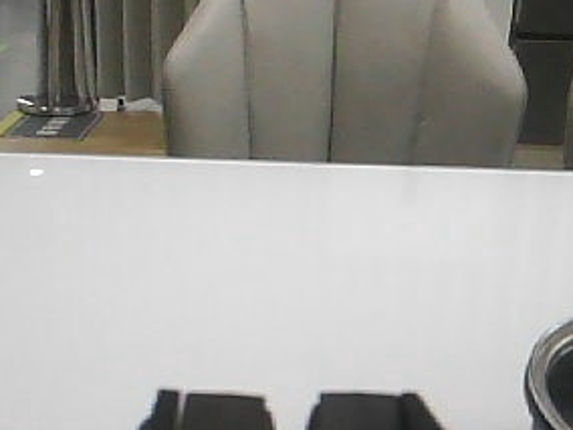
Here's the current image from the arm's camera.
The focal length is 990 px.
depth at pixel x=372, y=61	137.6 cm.
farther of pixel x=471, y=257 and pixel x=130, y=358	Pixel x=471, y=257.
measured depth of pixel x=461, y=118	131.8 cm.
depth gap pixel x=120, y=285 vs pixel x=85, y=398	13.6 cm.
